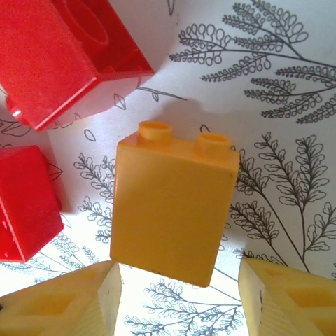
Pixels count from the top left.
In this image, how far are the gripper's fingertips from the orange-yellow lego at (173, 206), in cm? 3cm
